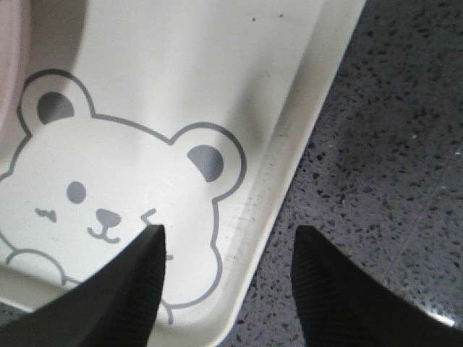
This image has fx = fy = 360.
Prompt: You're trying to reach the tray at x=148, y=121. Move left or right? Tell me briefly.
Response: Left, judging by the image.

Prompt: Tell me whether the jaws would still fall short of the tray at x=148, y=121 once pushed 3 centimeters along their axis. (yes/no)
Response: yes

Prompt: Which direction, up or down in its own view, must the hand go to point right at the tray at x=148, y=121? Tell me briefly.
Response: Up, in the image.

